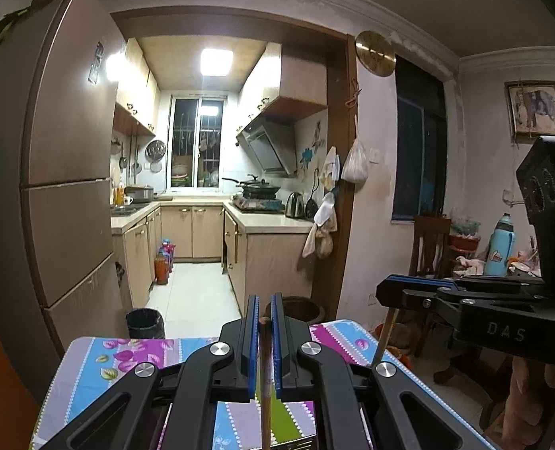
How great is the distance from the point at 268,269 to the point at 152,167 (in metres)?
2.320

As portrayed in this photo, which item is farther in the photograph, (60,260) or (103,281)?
(103,281)

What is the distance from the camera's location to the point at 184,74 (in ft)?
7.661

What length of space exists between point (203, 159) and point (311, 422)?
3.426 meters

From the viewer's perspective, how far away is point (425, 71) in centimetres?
160.1

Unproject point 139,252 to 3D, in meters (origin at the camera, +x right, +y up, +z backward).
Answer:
(-1.078, -0.209, -1.691)

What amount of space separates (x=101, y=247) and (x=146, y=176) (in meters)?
2.431

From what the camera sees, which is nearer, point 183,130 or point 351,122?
point 351,122

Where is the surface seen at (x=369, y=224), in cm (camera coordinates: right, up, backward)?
(58.7, 0.6, -150.0)

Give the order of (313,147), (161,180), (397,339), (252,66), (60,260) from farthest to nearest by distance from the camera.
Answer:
1. (161,180)
2. (252,66)
3. (313,147)
4. (397,339)
5. (60,260)

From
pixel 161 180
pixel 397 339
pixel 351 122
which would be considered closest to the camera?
pixel 351 122

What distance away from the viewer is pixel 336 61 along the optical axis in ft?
4.484

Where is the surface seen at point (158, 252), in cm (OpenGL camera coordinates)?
(-126.9, -29.1, -240.6)

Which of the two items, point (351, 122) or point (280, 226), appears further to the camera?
point (280, 226)

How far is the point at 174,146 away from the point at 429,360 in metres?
3.711

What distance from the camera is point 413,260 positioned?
1691 millimetres

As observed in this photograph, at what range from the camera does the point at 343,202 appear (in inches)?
56.81

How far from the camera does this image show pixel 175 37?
1.480 meters

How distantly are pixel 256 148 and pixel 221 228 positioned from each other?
41.83 inches

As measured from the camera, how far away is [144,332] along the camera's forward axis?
1.154 m

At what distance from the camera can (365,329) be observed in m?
1.718

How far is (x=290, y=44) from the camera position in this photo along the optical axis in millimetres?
1349

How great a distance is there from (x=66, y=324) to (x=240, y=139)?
116.30 inches
